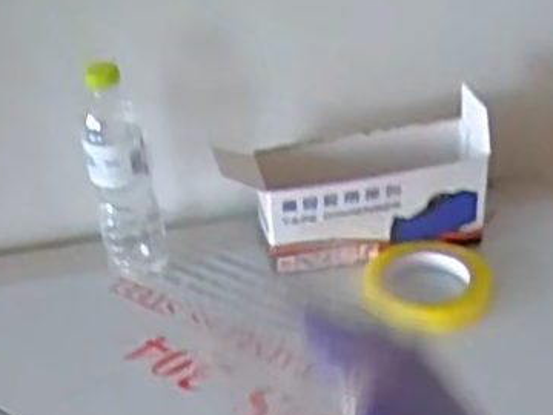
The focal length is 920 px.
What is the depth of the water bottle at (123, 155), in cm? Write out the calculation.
Endpoints: (95, 62), (142, 275)
Physical size: about 21.5 cm
Size in pixels = sqrt((142 - 95)^2 + (275 - 62)^2) = 218 px
Depth = focal length * physical size / size in pixels = 920 * 21.5 / 218 = 90.7 cm
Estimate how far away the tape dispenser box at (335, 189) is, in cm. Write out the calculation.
Endpoints: (222, 175), (485, 107)
Physical size: about 27.4 cm
Size in pixels = sqrt((485 - 222)^2 + (175 - 107)^2) = 272 px
Depth = focal length * physical size / size in pixels = 920 * 27.4 / 272 = 92.7 cm
